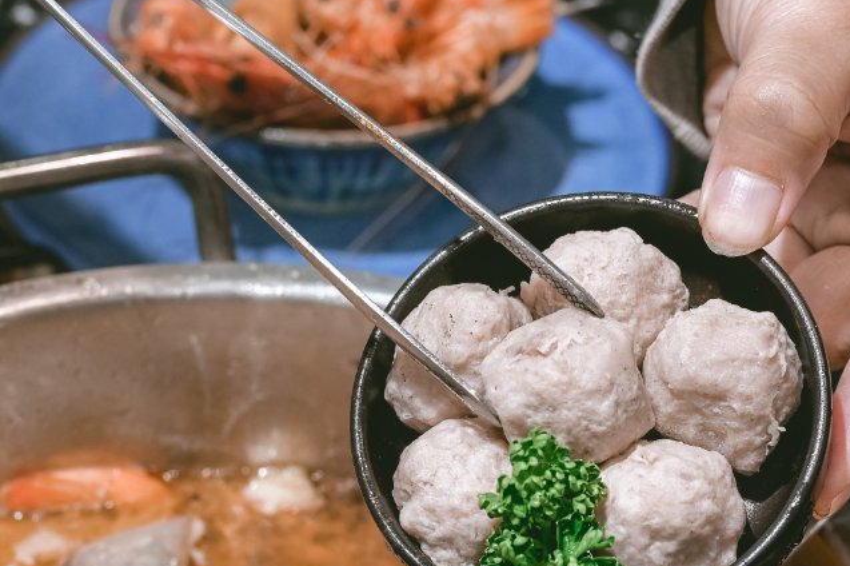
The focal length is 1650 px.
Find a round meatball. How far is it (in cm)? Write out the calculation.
Location: (723, 381)
Edge pixels: (685, 313), (766, 457)
Size in the image = sqrt((766 - 685)^2 + (457 - 313)^2) = 165 px
Actual size: about 3.9 cm
Depth = focal length * actual size / size in the image = 1650 * 3.9 / 165 = 39.0 cm
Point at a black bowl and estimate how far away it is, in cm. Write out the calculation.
Location: (703, 282)
Edge pixels: (367, 346), (823, 454)
Size in the image = sqrt((823 - 367)^2 + (454 - 346)^2) = 469 px
Actual size: about 11.5 cm
Depth = focal length * actual size / size in the image = 1650 * 11.5 / 469 = 40.5 cm
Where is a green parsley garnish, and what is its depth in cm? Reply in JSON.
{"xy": [547, 550], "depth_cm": 36.9}
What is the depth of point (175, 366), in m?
0.543
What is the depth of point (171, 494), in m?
0.556
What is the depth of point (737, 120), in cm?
42.1
